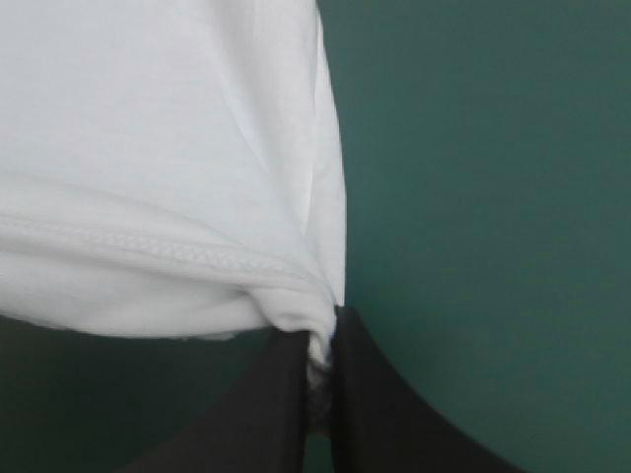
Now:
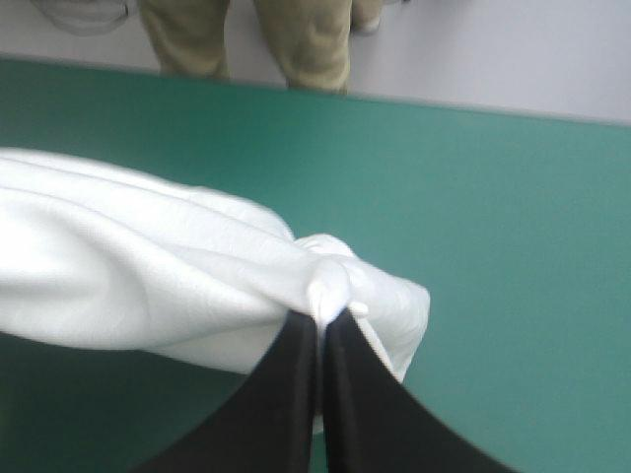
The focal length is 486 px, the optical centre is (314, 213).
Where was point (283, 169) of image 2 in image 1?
out of view
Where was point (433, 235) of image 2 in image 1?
out of view
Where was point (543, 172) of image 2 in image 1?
out of view
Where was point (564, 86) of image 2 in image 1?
out of view
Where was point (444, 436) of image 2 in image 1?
on the gripper
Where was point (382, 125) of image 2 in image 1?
out of view
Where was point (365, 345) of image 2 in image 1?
on the gripper
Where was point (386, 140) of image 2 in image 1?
out of view
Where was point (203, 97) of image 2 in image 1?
out of view
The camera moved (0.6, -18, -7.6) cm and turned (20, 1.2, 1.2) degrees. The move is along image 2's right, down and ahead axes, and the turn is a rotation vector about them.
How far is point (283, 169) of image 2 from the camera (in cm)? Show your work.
Same point in image 1: out of view, so can't triangulate
Estimated depth ≈ 44.1 cm
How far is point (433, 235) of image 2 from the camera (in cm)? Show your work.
Same point in image 1: out of view, so can't triangulate
Estimated depth ≈ 40.6 cm
